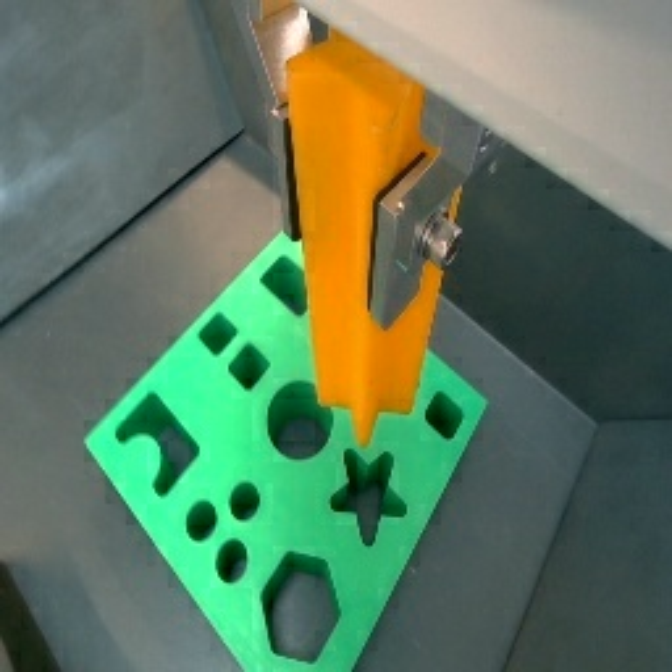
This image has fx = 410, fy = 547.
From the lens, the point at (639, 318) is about 324 mm away.
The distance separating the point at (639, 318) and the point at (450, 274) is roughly 166 mm.
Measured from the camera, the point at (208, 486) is 302 mm away.
